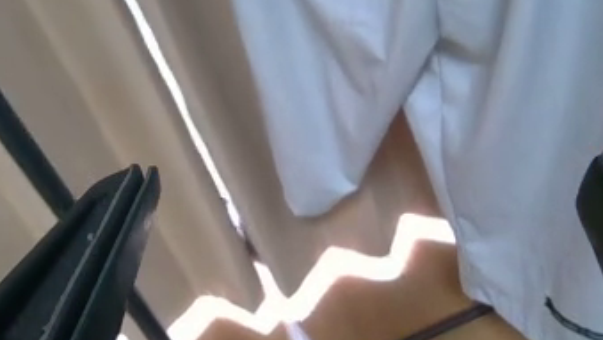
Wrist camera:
What's the distance from my viewpoint to the surface at [82, 8], in millimetres? around 629 mm
Camera distance of the surface at [386, 79], in millimetres? around 504 mm
how far away is the surface at [72, 45] from the surface at [358, 64]
(Unit: millimetres) around 343 mm
How far is the surface at [356, 259] away from the surface at [82, 8], in millimetres? around 581 mm
If you stretched a string from the surface at [299, 260] straight to the surface at [386, 79], how long would it be, in millimetres? around 516 mm
Which of these is closer to the viewer: the surface at [356, 259] or the surface at [72, 45]? the surface at [72, 45]
What is the depth value of the surface at [194, 307], in millimetres? around 971 mm
Where along the depth axis is the surface at [299, 260], counting from the camera, in millimetres? around 960 mm
